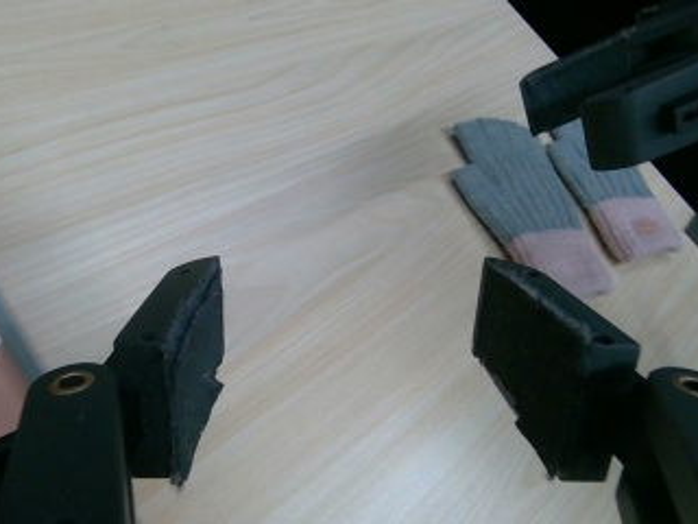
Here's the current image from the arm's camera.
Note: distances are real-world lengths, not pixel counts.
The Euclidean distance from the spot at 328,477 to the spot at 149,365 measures 185 mm.
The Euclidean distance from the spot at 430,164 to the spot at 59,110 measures 243 mm.
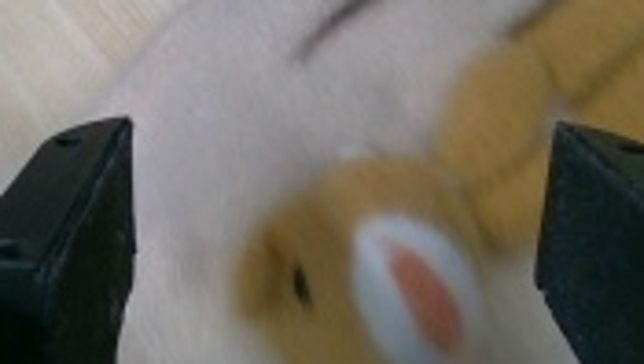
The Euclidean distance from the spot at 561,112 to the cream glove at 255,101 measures 54 mm.
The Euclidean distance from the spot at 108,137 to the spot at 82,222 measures 17 mm.
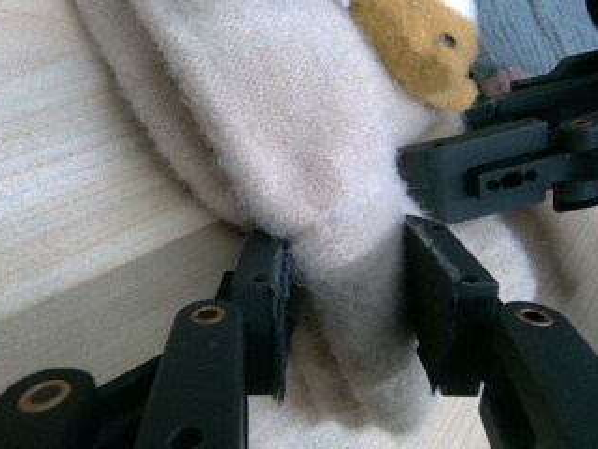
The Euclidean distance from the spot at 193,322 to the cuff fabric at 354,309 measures 35 mm.
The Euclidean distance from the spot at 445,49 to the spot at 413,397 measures 79 mm.
